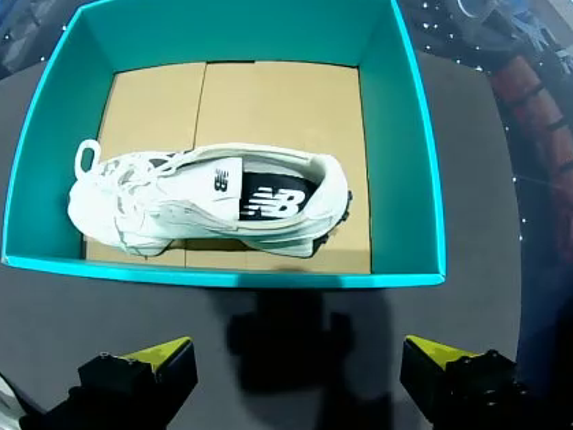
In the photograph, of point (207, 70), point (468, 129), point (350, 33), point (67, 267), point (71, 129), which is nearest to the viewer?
point (67, 267)

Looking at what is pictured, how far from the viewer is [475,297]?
0.33 meters

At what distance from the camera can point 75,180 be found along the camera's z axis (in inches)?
11.14

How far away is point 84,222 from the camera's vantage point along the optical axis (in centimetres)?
24.5

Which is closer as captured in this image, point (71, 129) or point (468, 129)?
point (71, 129)

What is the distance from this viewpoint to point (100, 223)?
0.24 metres

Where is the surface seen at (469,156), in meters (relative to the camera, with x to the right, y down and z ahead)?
(0.276, -0.094, 0.372)

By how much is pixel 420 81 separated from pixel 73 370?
51.5 cm

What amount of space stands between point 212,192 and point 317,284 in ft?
0.36

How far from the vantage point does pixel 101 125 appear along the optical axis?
0.33 m

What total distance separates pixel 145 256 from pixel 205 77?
0.24m

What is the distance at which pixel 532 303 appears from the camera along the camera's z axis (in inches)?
13.27

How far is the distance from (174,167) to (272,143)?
0.14 metres

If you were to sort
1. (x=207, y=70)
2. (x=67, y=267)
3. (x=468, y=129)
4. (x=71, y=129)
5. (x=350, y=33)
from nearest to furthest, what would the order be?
(x=67, y=267)
(x=71, y=129)
(x=350, y=33)
(x=207, y=70)
(x=468, y=129)

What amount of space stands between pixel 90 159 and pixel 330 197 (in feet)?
1.01

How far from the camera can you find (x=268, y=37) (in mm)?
316

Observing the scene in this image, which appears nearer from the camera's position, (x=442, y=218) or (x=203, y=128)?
(x=442, y=218)

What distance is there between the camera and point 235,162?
0.767ft

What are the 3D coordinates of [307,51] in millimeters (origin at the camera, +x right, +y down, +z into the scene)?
(25, -217, 340)

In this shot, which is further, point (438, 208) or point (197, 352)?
point (197, 352)

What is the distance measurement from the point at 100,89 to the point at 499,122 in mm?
636

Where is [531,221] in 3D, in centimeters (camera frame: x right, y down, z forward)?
(41.5, 0.0, 36.5)

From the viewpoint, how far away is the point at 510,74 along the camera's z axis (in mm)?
434
